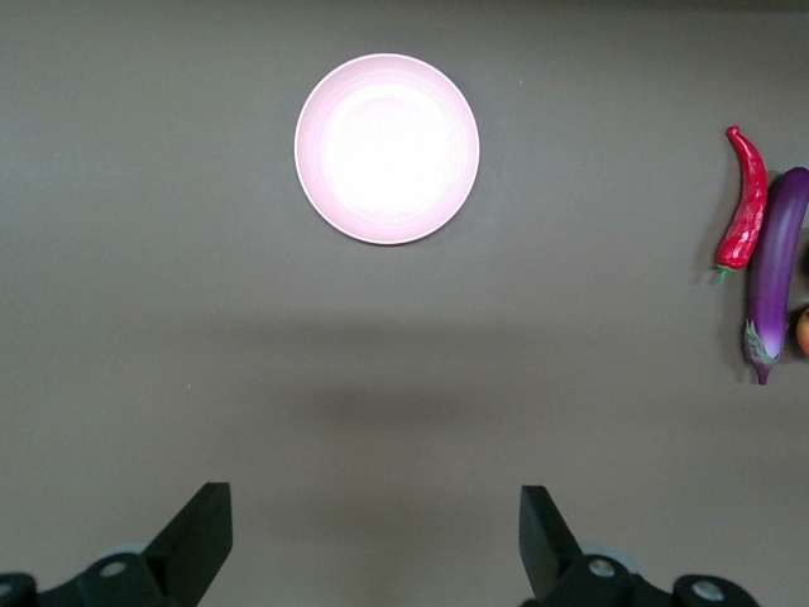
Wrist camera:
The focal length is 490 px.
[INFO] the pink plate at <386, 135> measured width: 20 cm
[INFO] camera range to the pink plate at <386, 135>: 54 cm
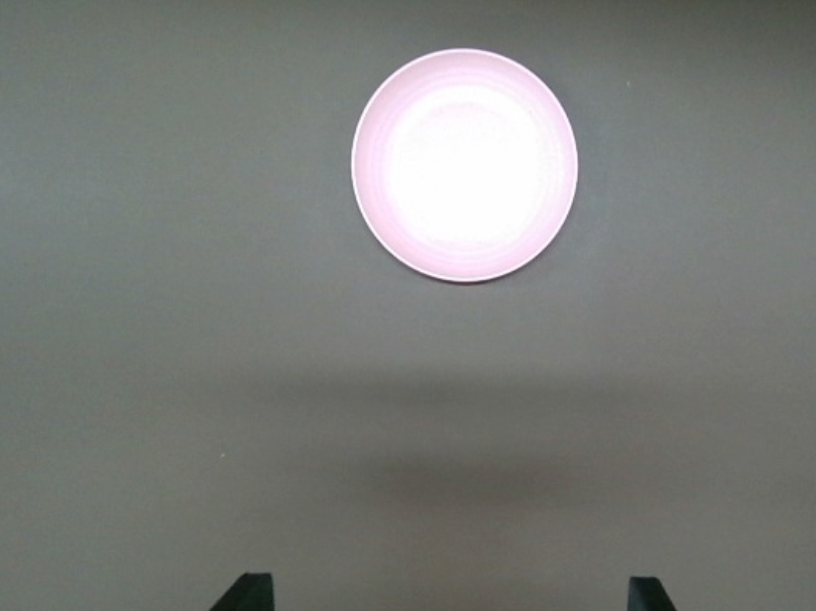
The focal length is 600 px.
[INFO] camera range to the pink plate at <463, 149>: 54 cm
